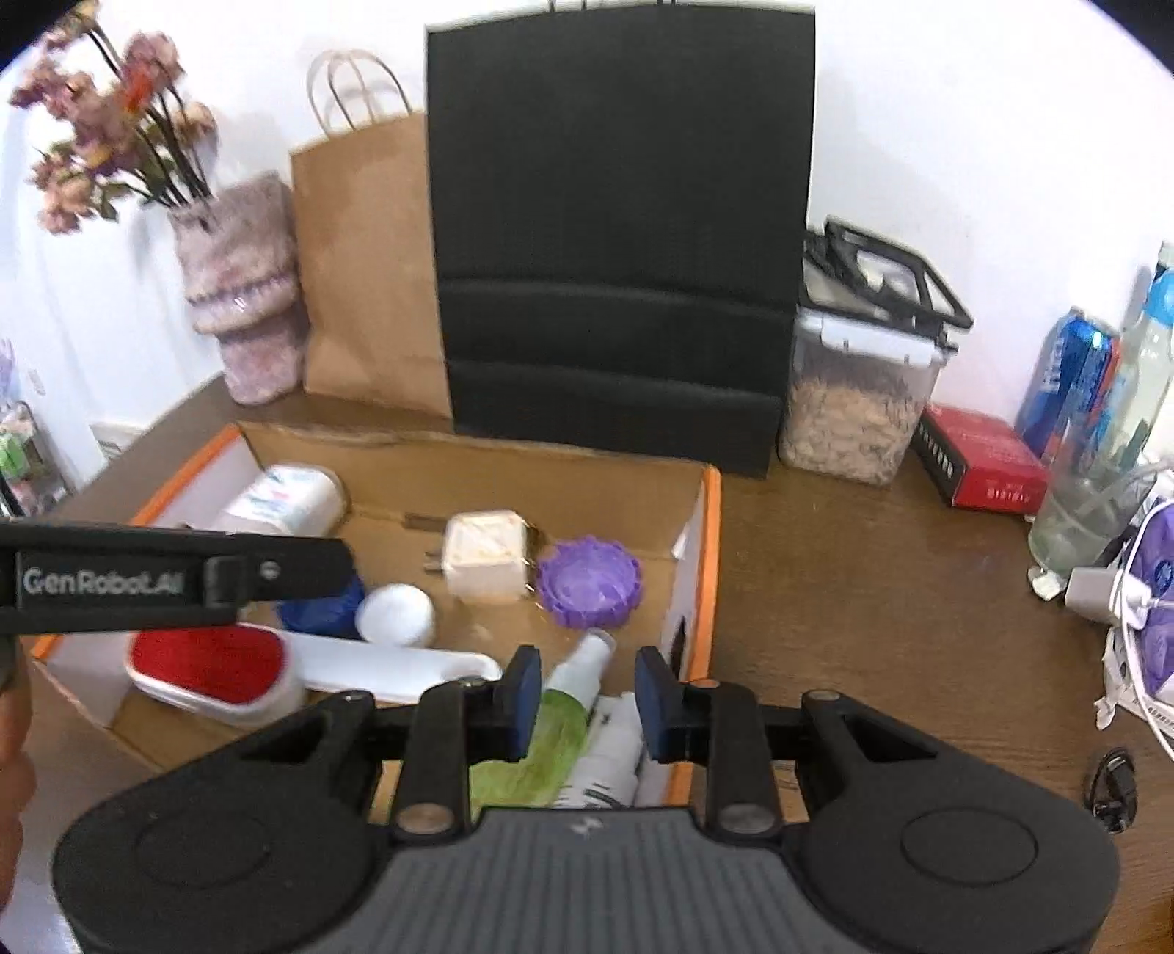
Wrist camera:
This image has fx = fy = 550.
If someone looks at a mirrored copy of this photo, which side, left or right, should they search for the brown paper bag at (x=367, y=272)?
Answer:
Right
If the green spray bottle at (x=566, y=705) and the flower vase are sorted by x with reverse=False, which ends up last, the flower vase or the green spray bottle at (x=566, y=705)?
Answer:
The green spray bottle
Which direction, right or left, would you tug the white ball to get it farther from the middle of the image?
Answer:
Left
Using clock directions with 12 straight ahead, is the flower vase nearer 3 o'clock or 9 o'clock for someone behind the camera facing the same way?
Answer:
9 o'clock
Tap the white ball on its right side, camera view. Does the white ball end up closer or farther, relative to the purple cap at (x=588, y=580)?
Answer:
Farther
